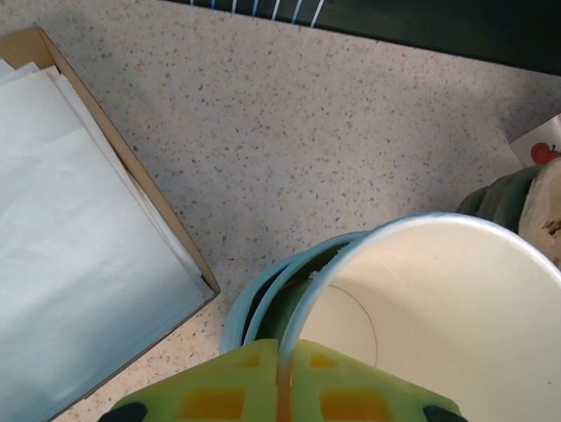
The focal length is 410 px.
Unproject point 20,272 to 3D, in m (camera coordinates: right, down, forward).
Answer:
(-0.164, 0.038, 0.252)

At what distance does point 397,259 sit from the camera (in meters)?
0.123

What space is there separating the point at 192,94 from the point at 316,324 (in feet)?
0.792

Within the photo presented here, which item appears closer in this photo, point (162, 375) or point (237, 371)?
point (237, 371)

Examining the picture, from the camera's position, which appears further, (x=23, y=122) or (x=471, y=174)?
(x=471, y=174)

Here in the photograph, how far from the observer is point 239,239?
1.009 ft

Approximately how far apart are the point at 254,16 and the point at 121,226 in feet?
0.737

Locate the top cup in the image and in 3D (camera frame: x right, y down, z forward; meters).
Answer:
(466, 348), at (0.059, 0.044, 0.129)

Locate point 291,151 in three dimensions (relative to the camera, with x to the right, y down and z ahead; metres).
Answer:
(0.009, -0.049, 0.337)

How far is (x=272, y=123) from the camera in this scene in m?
0.340

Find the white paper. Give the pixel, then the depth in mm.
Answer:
(49,243), 260 mm

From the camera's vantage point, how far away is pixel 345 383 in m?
0.069

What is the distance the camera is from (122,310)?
26.0 centimetres

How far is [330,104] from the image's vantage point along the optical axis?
35.7 cm

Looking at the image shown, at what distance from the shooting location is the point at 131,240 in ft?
0.895

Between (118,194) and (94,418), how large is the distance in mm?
145

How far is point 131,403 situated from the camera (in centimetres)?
6.2

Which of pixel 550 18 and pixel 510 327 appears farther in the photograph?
pixel 550 18

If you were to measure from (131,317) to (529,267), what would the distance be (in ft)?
0.754
